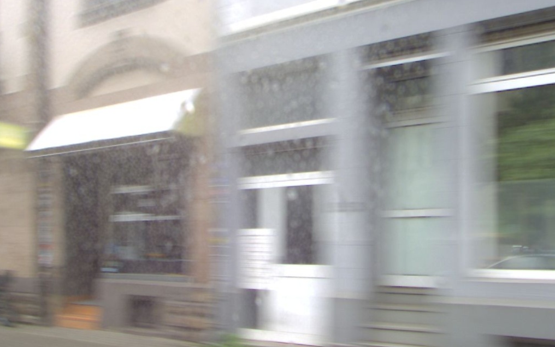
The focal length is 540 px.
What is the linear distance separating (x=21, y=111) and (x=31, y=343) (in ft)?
13.5

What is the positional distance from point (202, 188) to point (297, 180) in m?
1.45

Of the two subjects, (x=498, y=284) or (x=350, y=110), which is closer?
(x=498, y=284)

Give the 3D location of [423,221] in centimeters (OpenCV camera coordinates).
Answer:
(189, 61, 708)

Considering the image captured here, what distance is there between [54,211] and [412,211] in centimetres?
602

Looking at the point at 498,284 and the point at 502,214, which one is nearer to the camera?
the point at 498,284

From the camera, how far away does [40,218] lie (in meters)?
9.15

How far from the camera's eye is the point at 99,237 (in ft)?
32.0

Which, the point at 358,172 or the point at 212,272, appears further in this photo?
the point at 212,272

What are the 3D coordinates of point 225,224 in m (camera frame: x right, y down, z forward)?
(-0.72, 0.68, 7.41)

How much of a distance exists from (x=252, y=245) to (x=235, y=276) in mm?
481

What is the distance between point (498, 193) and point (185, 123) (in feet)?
13.5

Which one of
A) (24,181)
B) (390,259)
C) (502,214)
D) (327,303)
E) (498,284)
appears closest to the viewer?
(498,284)

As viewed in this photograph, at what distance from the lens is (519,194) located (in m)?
6.01

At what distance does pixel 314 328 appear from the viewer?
6.82 metres

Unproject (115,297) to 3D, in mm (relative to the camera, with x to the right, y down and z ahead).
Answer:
(-2562, 1877, 8200)

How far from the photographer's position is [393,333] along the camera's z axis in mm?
6277

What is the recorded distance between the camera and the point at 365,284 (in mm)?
6471

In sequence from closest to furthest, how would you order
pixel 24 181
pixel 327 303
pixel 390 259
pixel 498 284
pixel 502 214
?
pixel 498 284, pixel 502 214, pixel 327 303, pixel 390 259, pixel 24 181

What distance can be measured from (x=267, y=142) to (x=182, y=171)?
6101mm

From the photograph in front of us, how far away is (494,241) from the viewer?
602 cm

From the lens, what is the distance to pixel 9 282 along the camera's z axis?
868 centimetres

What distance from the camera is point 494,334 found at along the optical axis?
5549 mm
